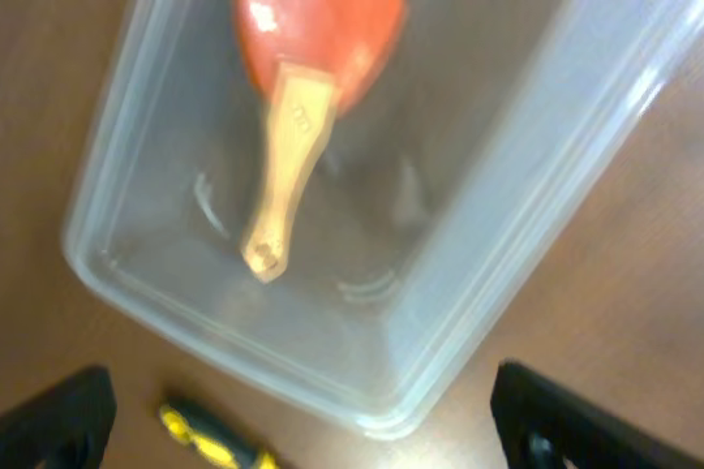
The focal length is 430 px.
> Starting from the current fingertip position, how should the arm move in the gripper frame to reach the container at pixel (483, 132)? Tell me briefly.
About 10.7cm to the right, 1.7cm up and 18.7cm forward.
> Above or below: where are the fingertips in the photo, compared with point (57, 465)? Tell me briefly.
In the photo, the fingertips are above point (57, 465).
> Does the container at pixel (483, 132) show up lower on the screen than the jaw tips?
No.
